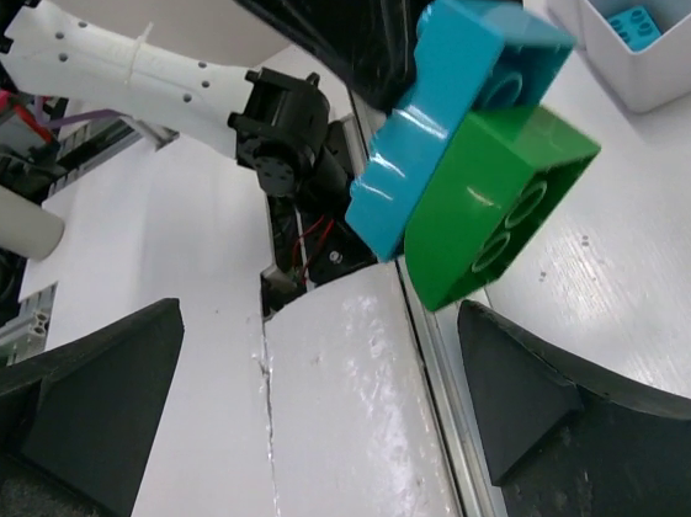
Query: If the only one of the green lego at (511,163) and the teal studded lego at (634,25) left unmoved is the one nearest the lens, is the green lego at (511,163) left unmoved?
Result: yes
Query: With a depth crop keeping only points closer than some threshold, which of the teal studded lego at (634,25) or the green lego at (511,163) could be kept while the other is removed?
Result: the green lego
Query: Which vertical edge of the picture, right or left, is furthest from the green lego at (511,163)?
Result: left
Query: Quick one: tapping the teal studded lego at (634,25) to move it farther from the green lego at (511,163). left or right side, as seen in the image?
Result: left
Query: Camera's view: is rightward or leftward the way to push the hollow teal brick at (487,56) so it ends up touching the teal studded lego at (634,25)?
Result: rightward
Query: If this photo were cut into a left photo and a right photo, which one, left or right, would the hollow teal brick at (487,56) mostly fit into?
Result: right
